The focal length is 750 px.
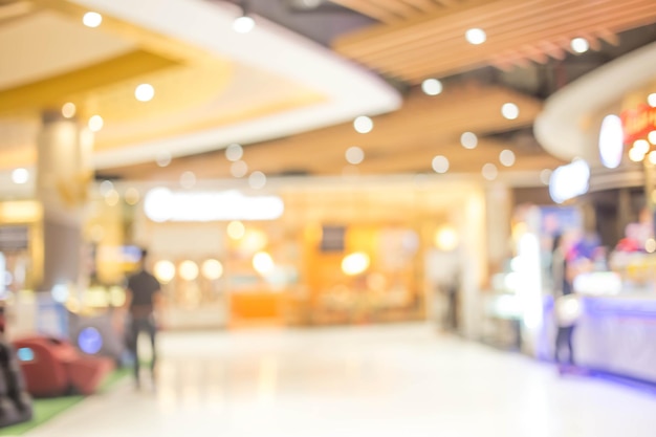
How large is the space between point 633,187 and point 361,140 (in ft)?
17.4

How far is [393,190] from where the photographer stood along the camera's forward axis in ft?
65.5

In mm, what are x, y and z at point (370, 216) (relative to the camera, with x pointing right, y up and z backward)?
(1181, 58, -20828)

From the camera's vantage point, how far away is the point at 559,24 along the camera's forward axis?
705 cm

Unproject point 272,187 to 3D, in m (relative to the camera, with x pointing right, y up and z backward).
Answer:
(-1.43, 0.82, -19.42)

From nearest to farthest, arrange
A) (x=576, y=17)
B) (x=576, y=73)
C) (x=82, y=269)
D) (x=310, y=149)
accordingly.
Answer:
(x=576, y=17), (x=576, y=73), (x=82, y=269), (x=310, y=149)

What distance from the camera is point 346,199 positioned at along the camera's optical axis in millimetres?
20625

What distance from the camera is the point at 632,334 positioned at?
8578 millimetres

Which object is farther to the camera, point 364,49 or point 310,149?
point 310,149

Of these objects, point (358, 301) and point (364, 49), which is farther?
point (358, 301)

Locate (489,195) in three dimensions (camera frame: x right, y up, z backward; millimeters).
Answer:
(3708, 528, -17141)

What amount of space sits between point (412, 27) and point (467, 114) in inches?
182

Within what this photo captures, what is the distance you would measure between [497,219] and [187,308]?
328 inches

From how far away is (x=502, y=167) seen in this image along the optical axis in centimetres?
1706

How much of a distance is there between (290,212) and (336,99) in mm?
10118

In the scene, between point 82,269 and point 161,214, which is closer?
point 82,269

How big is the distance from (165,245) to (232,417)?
13376 millimetres

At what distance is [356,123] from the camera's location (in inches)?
482

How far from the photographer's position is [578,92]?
379 inches

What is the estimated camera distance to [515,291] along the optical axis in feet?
44.1

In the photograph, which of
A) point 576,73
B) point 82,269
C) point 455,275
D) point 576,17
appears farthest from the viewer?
point 455,275

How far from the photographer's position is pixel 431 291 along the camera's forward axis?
66.7ft

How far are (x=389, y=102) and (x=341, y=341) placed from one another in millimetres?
6884
